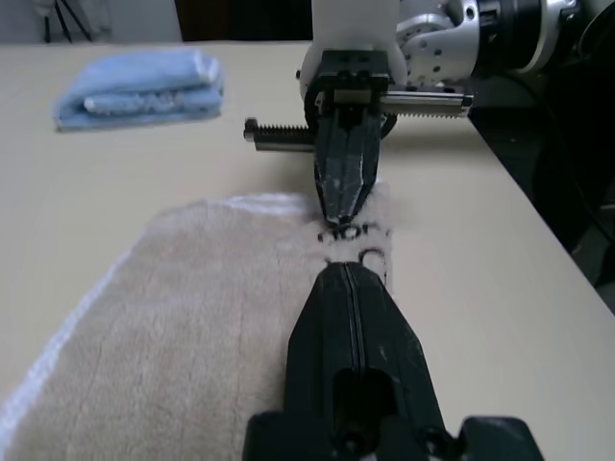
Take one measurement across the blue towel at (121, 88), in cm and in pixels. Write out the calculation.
True size ≈ 15.6 cm
Edges: (64, 94), (222, 80)
Size in pixels = sqrt((222 - 64)^2 + (94 - 80)^2) = 159 px
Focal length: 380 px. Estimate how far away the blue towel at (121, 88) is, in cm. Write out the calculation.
Depth = focal length * true size / size in pixels = 380 * 15.6 / 159 = 37.3 cm
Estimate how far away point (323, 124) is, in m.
0.220
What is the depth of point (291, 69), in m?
0.561
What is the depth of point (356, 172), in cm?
19.9
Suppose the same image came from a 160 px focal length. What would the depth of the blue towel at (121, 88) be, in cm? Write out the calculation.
Depth = focal length * true size / size in pixels = 160 * 15.6 / 159 = 15.7 cm
